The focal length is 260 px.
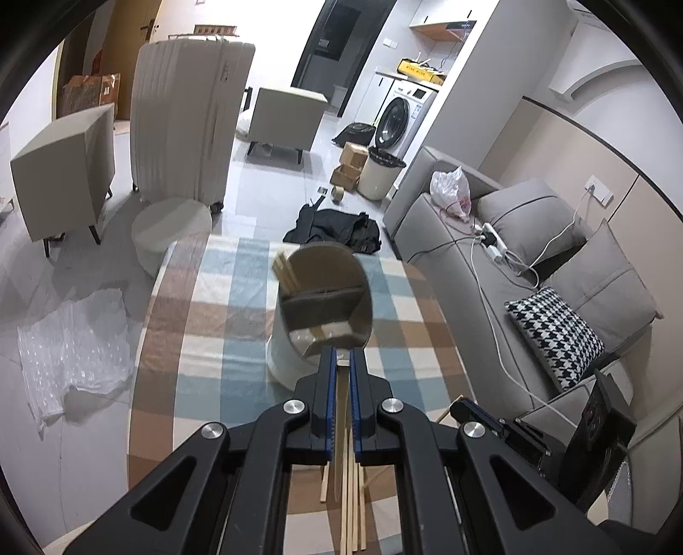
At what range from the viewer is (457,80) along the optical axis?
1073 mm

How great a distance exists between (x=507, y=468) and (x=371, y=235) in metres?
1.122

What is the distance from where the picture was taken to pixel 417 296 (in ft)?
1.900

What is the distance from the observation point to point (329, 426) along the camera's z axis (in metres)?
0.072

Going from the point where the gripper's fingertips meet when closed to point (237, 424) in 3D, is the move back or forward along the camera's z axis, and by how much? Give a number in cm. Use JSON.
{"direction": "forward", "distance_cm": 15.9}

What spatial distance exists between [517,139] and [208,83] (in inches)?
68.87

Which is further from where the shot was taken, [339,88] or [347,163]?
[339,88]

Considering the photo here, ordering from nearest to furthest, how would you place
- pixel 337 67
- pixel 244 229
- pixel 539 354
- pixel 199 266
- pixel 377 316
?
1. pixel 199 266
2. pixel 377 316
3. pixel 539 354
4. pixel 244 229
5. pixel 337 67

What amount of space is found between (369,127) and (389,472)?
93.36 inches

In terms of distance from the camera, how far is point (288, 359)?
0.943 feet

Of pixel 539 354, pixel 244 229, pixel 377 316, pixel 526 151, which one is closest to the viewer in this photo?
pixel 377 316

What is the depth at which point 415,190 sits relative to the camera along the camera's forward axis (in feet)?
3.636

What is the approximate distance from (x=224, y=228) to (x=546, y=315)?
3.933ft

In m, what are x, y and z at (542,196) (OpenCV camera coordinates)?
(0.926, -0.435, 0.885)

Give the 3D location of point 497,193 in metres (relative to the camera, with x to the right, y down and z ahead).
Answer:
(0.763, -0.475, 1.051)

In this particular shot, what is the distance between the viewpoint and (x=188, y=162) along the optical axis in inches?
27.94

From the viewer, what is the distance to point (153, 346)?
0.304 m

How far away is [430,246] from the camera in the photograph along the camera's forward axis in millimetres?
980

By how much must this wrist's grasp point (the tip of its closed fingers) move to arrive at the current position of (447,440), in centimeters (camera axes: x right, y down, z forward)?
(3.2, 1.0, -6.5)

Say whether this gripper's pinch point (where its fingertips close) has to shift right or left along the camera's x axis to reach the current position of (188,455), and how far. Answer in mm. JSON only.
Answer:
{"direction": "left", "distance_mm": 41}

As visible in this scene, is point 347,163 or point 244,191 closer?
point 244,191

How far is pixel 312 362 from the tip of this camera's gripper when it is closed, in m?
0.147

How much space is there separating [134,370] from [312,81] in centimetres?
391.3

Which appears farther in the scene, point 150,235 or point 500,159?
point 500,159

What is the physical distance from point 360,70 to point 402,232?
265.4 cm

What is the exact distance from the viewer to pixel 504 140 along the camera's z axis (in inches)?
52.49

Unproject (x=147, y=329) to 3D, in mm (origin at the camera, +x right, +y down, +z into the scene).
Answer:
(-291, 57, 314)
